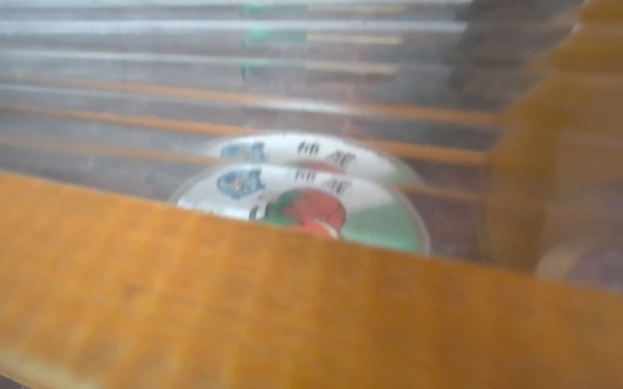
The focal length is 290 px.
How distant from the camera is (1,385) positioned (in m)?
0.169

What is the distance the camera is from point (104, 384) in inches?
5.63

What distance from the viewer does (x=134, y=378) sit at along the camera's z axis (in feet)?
0.269

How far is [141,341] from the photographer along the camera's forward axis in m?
0.154
